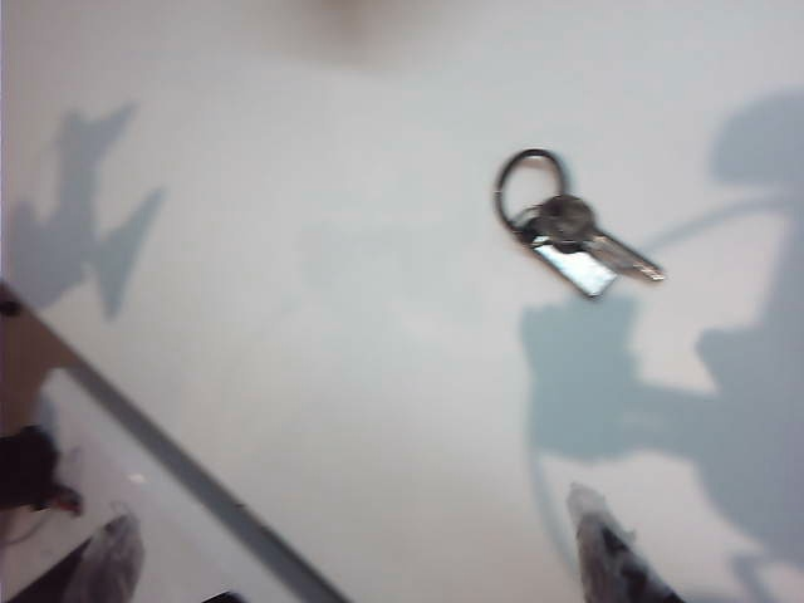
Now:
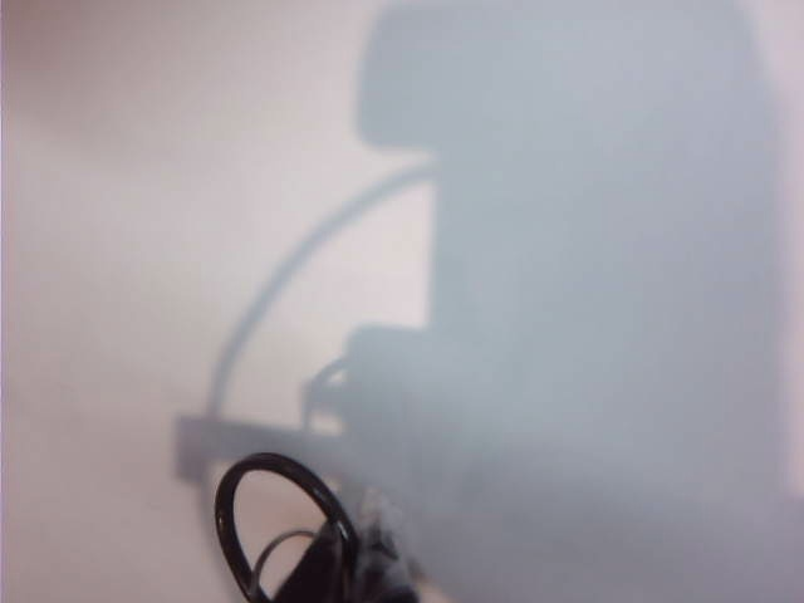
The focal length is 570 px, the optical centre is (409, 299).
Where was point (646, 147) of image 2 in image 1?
out of view
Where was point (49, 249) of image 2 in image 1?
[355, 128]
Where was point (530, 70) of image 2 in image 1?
out of view
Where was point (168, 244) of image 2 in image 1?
[414, 107]
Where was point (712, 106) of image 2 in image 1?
out of view
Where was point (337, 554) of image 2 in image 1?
on the gripper
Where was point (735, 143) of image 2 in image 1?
out of view
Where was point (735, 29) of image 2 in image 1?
out of view
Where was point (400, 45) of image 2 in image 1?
out of view
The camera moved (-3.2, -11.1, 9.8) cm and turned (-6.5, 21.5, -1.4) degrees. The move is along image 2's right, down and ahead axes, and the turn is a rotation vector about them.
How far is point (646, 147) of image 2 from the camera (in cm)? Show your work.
Match in image 1: out of view, so can't triangulate
Depth by eye: about 12.0 cm
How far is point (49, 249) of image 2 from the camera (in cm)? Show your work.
Match in image 1: (355, 128)
Lens distortion: small
Without the rotation = (355, 128) rotated by (6.5, -21.5, 1.4) degrees = (117, 24)
Disparity in y = 24 - 249 = -225 px
Pixels from centre = 24 - 299 = -275 px
Depth = (focal length * move down - pixels from centre * move ahead) / disparity = (570 * (-11.1) - (-275) * 9.8) / (-225) = (-6327 - (-2695)) / (-225) = -3632 / (-225) = 16.1 cm
